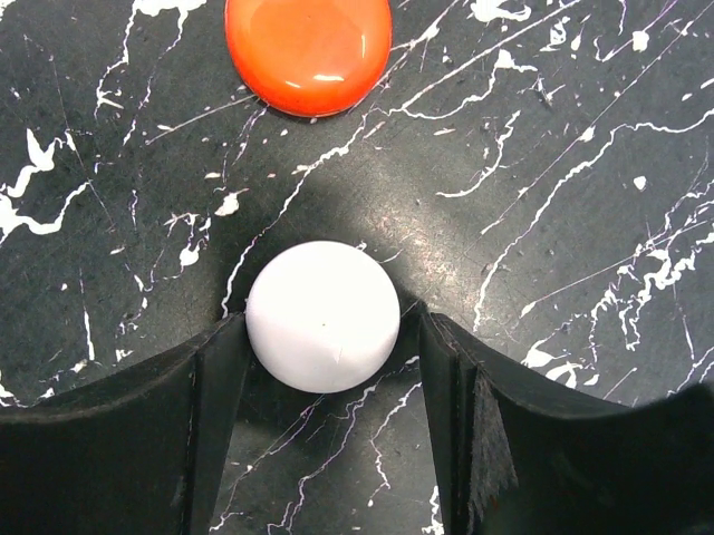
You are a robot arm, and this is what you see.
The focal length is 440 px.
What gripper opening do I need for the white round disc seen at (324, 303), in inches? 1.9 inches
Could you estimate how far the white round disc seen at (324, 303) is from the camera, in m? 0.133 meters
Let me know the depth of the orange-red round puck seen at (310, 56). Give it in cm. 12.4 centimeters
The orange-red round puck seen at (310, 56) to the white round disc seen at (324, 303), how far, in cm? 7.1 centimeters
